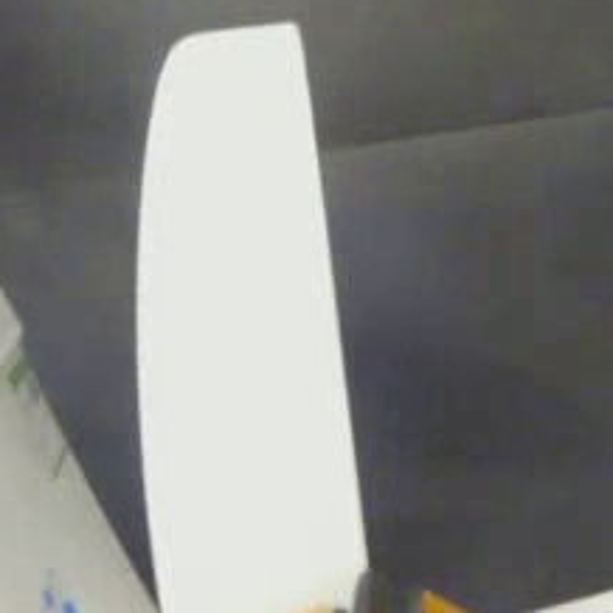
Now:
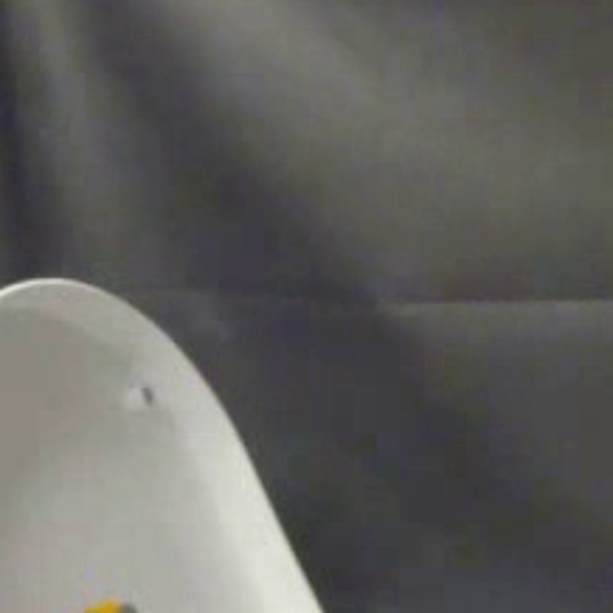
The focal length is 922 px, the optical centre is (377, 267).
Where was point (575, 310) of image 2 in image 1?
[439, 147]
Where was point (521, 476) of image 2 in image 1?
[410, 338]
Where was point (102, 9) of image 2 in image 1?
out of view
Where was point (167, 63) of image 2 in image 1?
out of view
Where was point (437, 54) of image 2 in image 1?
out of view
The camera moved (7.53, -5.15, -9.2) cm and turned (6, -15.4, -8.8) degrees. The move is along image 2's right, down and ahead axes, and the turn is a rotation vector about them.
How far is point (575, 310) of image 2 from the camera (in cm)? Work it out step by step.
Same point in image 1: (439, 147)
Lens distortion: too large to triangulate
Depth by eye ≈ 75.3 cm
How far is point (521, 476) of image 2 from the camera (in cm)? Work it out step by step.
Same point in image 1: (410, 338)
Lens distortion: too large to triangulate
Depth by eye ≈ 78.1 cm
